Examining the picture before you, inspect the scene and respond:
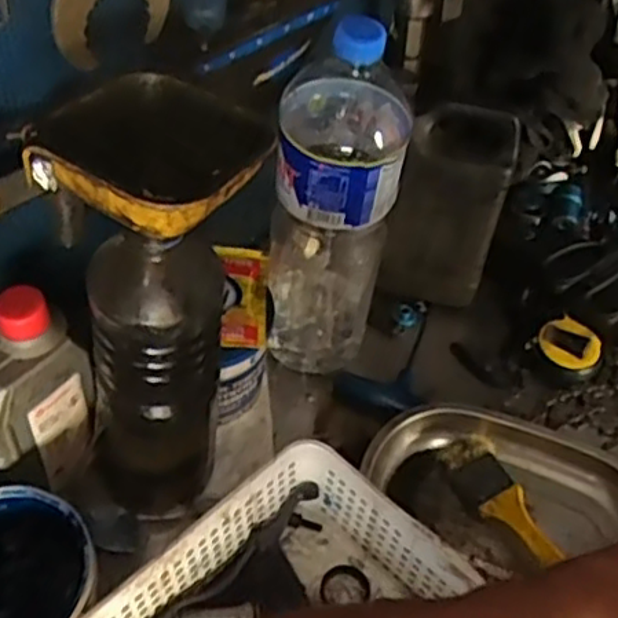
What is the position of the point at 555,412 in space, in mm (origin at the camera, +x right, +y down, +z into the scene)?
(205, 86, 661)

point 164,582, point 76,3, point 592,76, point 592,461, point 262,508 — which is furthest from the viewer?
point 592,76

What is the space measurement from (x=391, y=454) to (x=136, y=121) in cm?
34.7

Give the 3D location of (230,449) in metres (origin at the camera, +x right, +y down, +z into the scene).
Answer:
(-0.062, 0.110, 0.628)

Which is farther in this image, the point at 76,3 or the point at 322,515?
the point at 322,515

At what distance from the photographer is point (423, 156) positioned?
63.0 cm

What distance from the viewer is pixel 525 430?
0.62 m

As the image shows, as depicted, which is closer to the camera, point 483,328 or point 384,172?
point 384,172

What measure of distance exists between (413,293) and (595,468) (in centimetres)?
21.7

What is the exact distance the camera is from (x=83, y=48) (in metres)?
0.42

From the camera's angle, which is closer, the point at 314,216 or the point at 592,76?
the point at 314,216

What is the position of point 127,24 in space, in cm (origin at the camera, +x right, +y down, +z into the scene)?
(-10.5, -16.4, 45.1)

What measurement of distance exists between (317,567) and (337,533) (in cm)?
2.8

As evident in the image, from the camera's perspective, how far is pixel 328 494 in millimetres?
564

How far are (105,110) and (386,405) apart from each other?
35.4 cm

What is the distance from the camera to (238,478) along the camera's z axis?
0.60 metres

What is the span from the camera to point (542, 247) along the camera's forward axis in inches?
27.97

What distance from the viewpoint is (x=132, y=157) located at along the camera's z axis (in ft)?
1.29

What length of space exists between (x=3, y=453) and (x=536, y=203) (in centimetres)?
50.9

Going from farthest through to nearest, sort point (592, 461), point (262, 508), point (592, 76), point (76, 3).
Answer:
point (592, 76), point (592, 461), point (262, 508), point (76, 3)

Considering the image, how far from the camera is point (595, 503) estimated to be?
600 millimetres

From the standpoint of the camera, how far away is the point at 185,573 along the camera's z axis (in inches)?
20.16

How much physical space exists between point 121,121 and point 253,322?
0.23 metres
